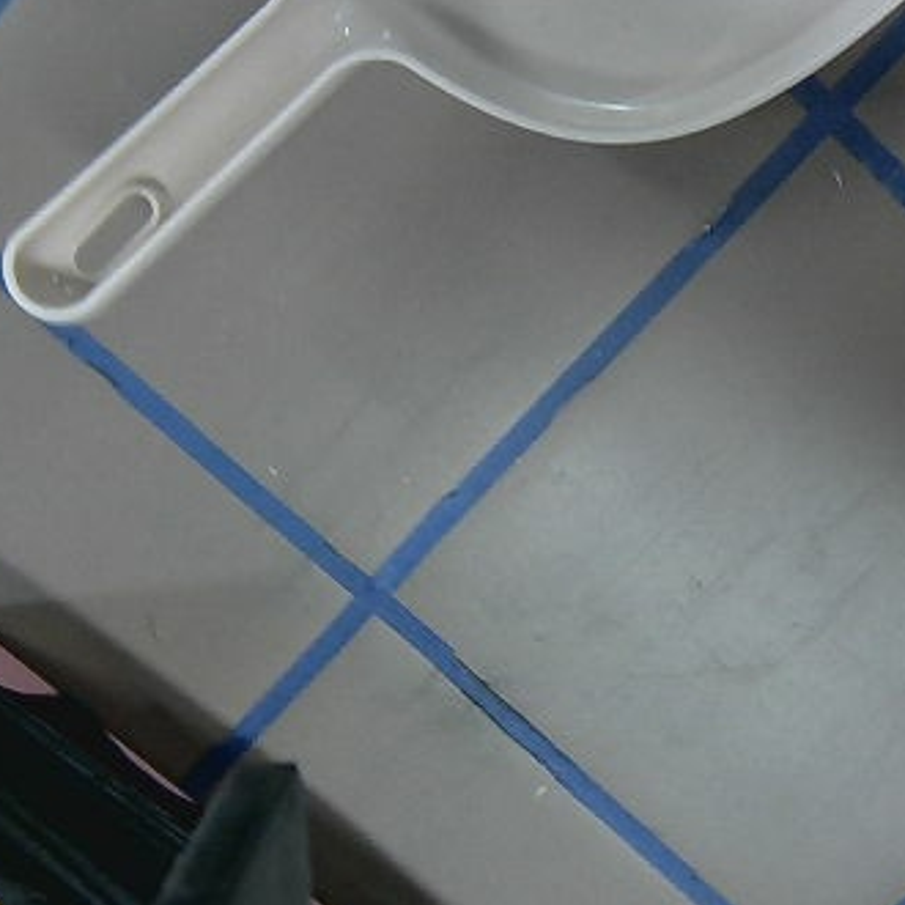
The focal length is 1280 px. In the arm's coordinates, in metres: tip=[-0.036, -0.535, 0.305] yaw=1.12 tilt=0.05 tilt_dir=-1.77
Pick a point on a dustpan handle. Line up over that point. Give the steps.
Dustpan handle: at (130, 204)
Where the gripper would land: (691, 385)
Offset right in the picture ≈ -0.165 m
Offset up in the picture ≈ 0.068 m
Picture right, in the arm's axes = (cos(yaw), sin(yaw)) = (cos(1.12), sin(1.12)) = (0.436, 0.900)
Picture up, in the arm's axes = (-sin(yaw), cos(yaw)) = (-0.900, 0.436)
Move = offset right · picture right + offset up · picture up = -0.165 · (0.436, 0.900) + 0.068 · (-0.900, 0.436) = (-0.133, -0.119) m
New position = tip + move = (-0.036, -0.535) + (-0.133, -0.119) = (-0.169, -0.654) m
Distance to move = √((-0.133)² + (-0.119)²) = 0.178 m
Lined up already (within 0.02 m)? 0.178 ≥ 0.02, so no
